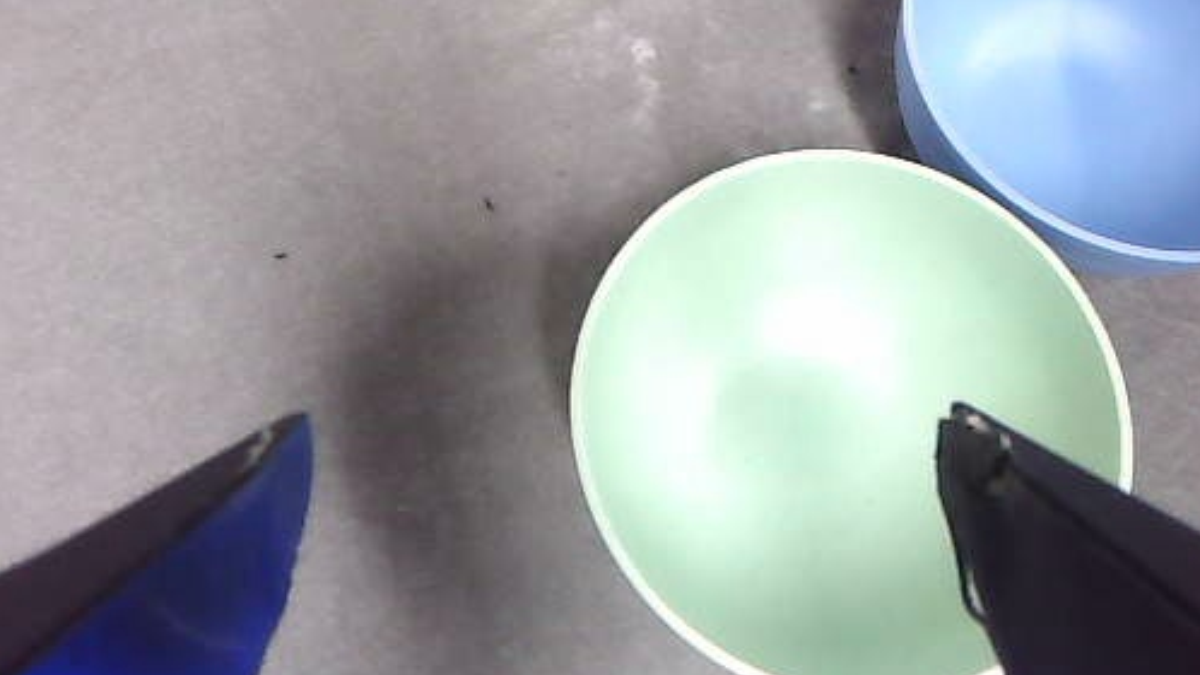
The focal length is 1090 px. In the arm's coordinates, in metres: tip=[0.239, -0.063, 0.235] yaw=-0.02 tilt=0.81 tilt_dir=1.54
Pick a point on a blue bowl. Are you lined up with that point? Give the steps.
Blue bowl: pixel (1136, 47)
Going straight down, the gripper lands at: (623, 635)
Error right in the picture ≈ 0.193 m
Error up in the picture ≈ 0.205 m
Picture right, in the arm's axes = (cos(yaw), sin(yaw)) = (cos(-0.02), sin(-0.02)) = (1.000, -0.020)
Picture up, in the arm's axes = (-sin(yaw), cos(yaw)) = (0.020, 1.000)
Move = error right × picture right + error up × picture up = 0.193 × (1.000, -0.020) + 0.205 × (0.020, 1.000) = (0.197, 0.201) m
New position = tip + move = (0.239, -0.063) + (0.197, 0.201) = (0.436, 0.138) m
Distance to move = √(0.197² + 0.201²) = 0.281 m
Lined up (within 0.02 m)? 0.281 ≥ 0.02, so no
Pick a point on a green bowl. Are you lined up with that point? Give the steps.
Green bowl: pixel (789, 324)
Going straight down, the gripper lands at: (623, 635)
Error right in the picture ≈ 0.056 m
Error up in the picture ≈ 0.097 m
Picture right, in the arm's axes = (cos(yaw), sin(yaw)) = (cos(-0.02), sin(-0.02)) = (1.000, -0.020)
Picture up, in the arm's axes = (-sin(yaw), cos(yaw)) = (0.020, 1.000)
Move = error right × picture right + error up × picture up = 0.056 × (1.000, -0.020) + 0.097 × (0.020, 1.000) = (0.058, 0.096) m
New position = tip + move = (0.239, -0.063) + (0.058, 0.096) = (0.297, 0.033) m
Distance to move = √(0.058² + 0.096²) = 0.112 m
Lined up (within 0.02 m)? 0.112 ≥ 0.02, so no
